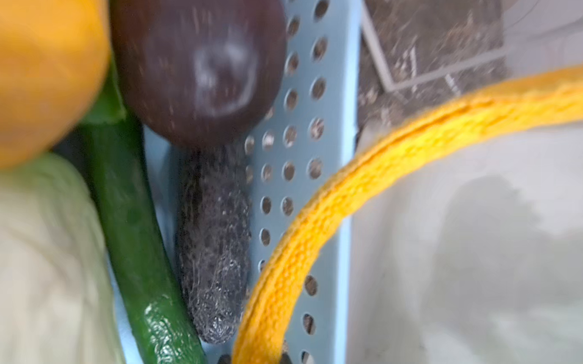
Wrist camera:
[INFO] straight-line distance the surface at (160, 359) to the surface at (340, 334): 7.7 centimetres
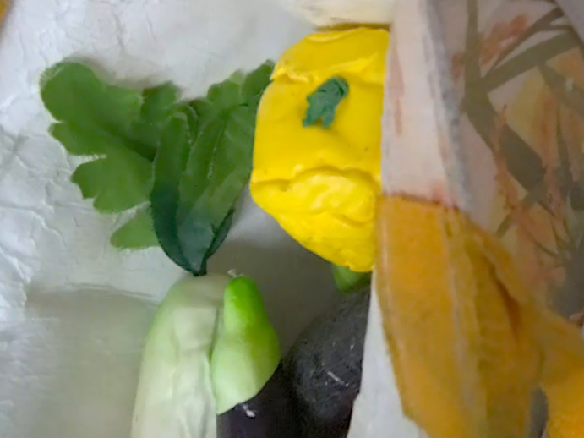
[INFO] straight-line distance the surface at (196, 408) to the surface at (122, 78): 11.3 centimetres
